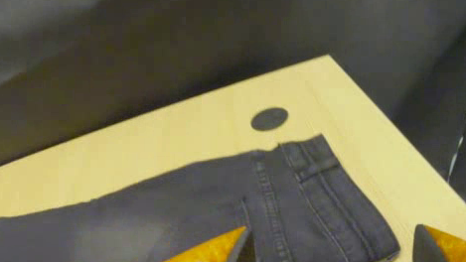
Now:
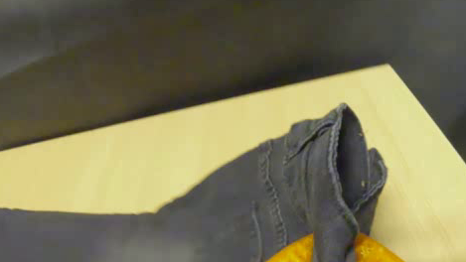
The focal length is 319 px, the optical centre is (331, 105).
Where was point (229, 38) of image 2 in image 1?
[180, 43]
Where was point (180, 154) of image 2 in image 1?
[144, 150]
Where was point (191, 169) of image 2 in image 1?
[154, 160]
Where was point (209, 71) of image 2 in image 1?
[165, 76]
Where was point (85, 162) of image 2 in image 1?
[62, 169]
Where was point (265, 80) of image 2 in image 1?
[217, 80]
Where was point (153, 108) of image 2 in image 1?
[119, 115]
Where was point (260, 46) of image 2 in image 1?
[209, 48]
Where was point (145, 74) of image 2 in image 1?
[109, 83]
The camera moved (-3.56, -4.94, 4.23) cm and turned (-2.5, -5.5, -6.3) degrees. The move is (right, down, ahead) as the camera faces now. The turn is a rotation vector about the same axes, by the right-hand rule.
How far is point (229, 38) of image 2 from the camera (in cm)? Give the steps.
Match in image 1: (180, 43)
Lens distortion: too large to triangulate
Depth by eye ~ 46.4 cm
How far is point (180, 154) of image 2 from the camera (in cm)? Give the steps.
Match in image 1: (144, 150)
Lens distortion: too large to triangulate
Depth by eye ~ 40.8 cm
